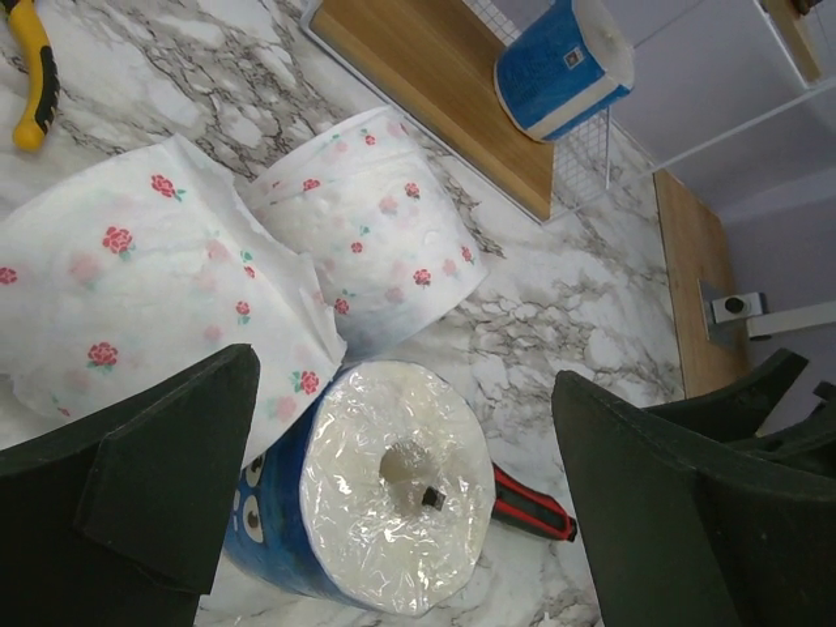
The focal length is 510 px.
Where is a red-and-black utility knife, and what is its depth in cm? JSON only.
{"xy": [529, 510], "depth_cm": 40.5}
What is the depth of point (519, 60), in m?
0.508
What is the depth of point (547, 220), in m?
0.550
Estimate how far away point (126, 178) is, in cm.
17.8
